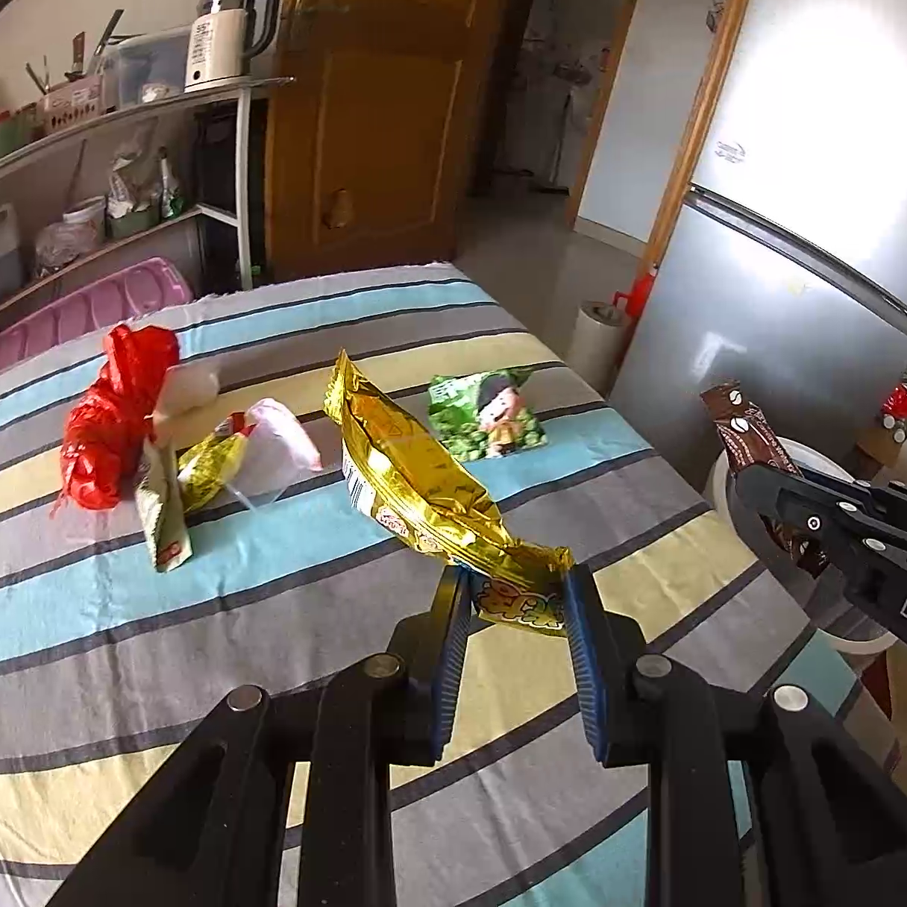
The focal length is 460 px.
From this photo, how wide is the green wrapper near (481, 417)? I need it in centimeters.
5.2 cm.
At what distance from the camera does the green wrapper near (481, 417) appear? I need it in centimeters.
24.5 cm.
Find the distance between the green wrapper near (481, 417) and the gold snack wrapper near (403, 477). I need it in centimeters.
14.0 cm.
